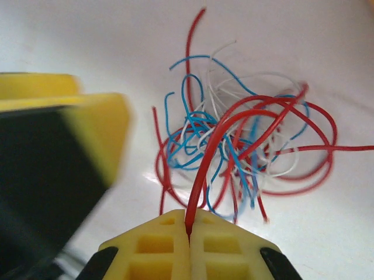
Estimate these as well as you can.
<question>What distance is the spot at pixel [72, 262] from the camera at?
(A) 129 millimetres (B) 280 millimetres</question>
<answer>B</answer>
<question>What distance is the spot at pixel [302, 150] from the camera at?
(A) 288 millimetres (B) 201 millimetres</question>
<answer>B</answer>
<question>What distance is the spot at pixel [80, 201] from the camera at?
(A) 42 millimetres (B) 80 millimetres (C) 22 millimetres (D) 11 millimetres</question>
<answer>B</answer>
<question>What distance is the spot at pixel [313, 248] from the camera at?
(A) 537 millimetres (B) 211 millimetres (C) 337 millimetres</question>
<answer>B</answer>
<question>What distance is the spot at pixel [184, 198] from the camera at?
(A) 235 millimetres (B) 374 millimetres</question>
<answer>A</answer>
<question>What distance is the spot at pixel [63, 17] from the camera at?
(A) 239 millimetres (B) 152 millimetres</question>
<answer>A</answer>
